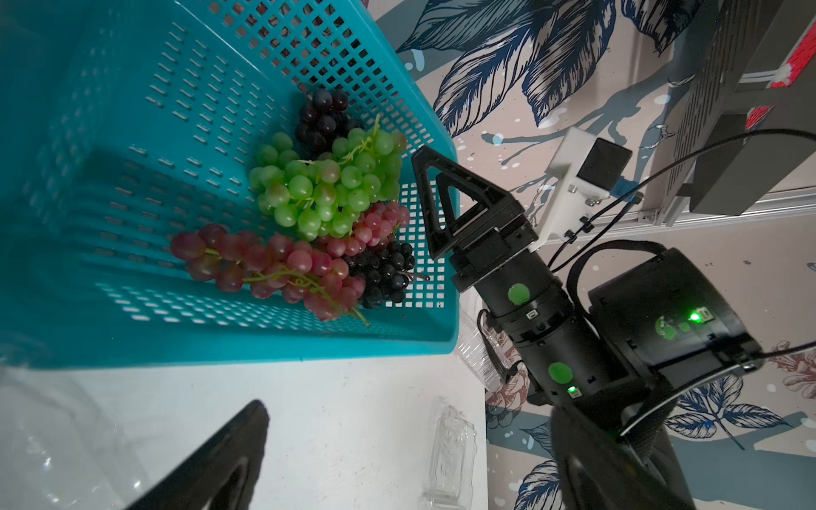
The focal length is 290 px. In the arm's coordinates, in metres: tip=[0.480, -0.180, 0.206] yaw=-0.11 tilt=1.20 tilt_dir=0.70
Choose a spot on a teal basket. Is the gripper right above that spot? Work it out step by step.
Teal basket: pixel (148, 91)
Spot straight below the gripper: (157, 375)
Offset right in the picture ≈ -0.040 m
Offset up in the picture ≈ 0.173 m
Picture right, in the arm's axes = (cos(yaw), sin(yaw)) = (cos(-0.11), sin(-0.11)) = (0.994, -0.110)
Picture up, in the arm's axes = (-sin(yaw), cos(yaw)) = (0.110, 0.994)
Move = offset right × picture right + offset up × picture up = -0.040 × (0.994, -0.110) + 0.173 × (0.110, 0.994) = (-0.021, 0.176) m
Goal = tip + move = (0.480, -0.180) + (-0.021, 0.176) = (0.459, -0.004) m
Length of the move = √((-0.021)² + 0.176²) = 0.177 m
Lined up (within 0.02 m)? 0.177 ≥ 0.02, so no
